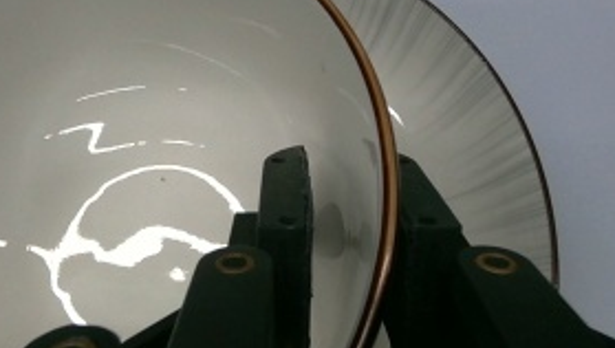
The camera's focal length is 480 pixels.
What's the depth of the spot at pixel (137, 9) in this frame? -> ~119 millimeters.
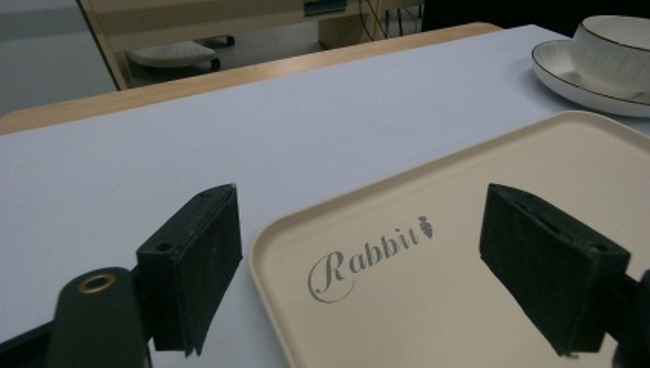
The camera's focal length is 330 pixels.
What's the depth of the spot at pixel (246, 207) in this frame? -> ~252 millimeters.
